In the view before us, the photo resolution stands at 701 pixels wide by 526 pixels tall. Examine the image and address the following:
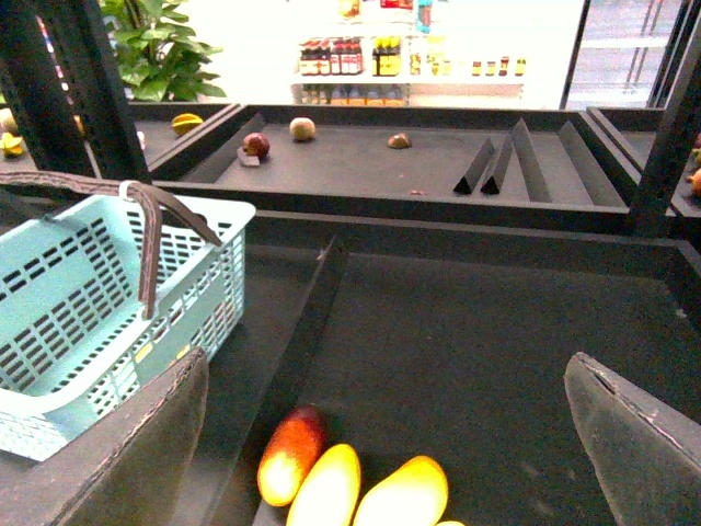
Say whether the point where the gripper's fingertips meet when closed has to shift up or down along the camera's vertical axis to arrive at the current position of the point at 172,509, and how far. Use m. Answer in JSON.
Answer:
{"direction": "down", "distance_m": 0.024}

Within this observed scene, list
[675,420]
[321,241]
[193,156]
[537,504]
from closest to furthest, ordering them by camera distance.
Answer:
1. [675,420]
2. [537,504]
3. [321,241]
4. [193,156]

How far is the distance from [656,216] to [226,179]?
3.349 feet

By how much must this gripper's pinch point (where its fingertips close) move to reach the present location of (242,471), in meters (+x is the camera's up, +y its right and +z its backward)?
(-0.194, -0.123, -0.360)

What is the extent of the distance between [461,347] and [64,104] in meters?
0.880

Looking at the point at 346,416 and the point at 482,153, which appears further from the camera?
the point at 482,153

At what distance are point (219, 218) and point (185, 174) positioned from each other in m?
0.698

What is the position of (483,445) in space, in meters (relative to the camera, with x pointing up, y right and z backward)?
(-0.213, 0.159, -0.522)

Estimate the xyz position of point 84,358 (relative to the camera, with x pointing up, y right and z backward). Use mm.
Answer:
(-134, -394, -640)

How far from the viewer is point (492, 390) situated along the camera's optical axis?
1.933ft

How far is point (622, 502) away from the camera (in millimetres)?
83

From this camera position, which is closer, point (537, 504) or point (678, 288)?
point (537, 504)

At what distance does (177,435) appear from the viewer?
0.084m

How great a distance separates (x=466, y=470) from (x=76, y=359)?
0.565 metres

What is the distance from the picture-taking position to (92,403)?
1.253ft

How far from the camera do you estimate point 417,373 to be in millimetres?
620

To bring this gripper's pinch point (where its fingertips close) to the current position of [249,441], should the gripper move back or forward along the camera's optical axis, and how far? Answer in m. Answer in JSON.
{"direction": "forward", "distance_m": 0.378}

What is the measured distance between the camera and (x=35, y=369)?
0.603m

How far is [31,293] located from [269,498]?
0.433 m

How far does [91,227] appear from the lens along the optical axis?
2.206 feet

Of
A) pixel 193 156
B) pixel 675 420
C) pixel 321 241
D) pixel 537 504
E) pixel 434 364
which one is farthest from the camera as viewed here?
pixel 193 156

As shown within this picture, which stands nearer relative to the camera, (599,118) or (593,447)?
(593,447)

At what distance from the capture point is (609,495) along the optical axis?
0.085 metres

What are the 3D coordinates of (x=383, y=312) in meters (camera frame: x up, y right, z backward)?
(-0.074, 0.055, -0.730)

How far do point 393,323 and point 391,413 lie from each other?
17.8 centimetres

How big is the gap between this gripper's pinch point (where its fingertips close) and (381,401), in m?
0.502

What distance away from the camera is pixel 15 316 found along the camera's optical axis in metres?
0.574
